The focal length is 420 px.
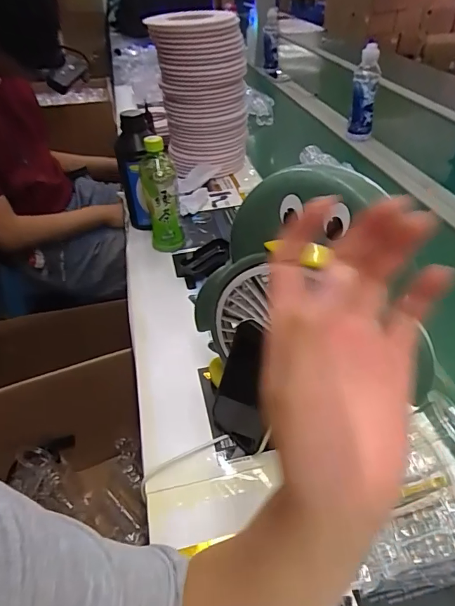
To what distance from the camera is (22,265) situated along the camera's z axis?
113.5 cm

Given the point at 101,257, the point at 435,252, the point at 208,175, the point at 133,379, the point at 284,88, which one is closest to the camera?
the point at 435,252

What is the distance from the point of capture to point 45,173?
1.105m

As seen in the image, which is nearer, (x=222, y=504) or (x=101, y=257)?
(x=222, y=504)

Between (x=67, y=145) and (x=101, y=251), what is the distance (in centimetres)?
47.5

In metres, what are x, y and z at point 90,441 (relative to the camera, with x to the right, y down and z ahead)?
(-0.278, 0.281, 0.849)

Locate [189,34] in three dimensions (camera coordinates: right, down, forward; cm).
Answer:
(-7.6, -53.2, 82.8)

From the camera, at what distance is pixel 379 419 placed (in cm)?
17.8

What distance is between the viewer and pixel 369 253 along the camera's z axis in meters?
0.197

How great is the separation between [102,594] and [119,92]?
1975 mm

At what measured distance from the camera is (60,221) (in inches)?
42.84

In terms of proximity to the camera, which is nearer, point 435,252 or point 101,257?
point 435,252

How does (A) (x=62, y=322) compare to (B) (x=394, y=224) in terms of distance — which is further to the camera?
(A) (x=62, y=322)

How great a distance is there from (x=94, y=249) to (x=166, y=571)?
0.927m

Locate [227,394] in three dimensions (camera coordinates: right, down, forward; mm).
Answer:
(0, 128, 586)

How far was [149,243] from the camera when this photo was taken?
83.5cm

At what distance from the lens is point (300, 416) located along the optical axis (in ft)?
0.539

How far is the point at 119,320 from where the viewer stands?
4.119 ft

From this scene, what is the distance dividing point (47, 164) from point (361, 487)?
3.881ft

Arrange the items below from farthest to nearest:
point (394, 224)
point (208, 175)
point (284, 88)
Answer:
1. point (284, 88)
2. point (208, 175)
3. point (394, 224)

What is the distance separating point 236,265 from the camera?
426 millimetres

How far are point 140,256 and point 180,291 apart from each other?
145mm

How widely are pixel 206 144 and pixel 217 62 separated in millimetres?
182
